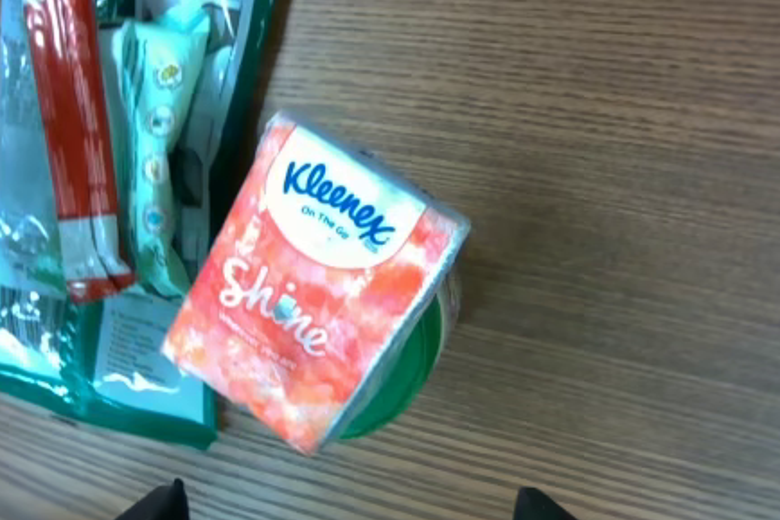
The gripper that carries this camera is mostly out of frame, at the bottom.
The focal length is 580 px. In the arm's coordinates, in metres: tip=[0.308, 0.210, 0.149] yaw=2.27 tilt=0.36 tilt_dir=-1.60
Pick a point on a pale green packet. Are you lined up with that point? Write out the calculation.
Pale green packet: at (160, 49)
Going straight down, the gripper lands at: (422, 372)
Gap right in the image: about -0.113 m
Gap up in the image: about 0.106 m
Image right, in the arm's axes = (cos(yaw), sin(yaw)) = (cos(2.27), sin(2.27)) = (-0.644, 0.765)
Image up, in the arm's axes = (-sin(yaw), cos(yaw)) = (-0.765, -0.644)
Move = gap right * image right + gap up * image up = -0.113 * (-0.644, 0.765) + 0.106 * (-0.765, -0.644) = (-0.008, -0.155) m
Target = tip + move = (0.308, 0.210) + (-0.008, -0.155) = (0.300, 0.055) m
Length of the move = sqrt((-0.008)^2 + (-0.155)^2) = 0.155 m
Lined up (within 0.02 m)? 0.155 >= 0.02, so no
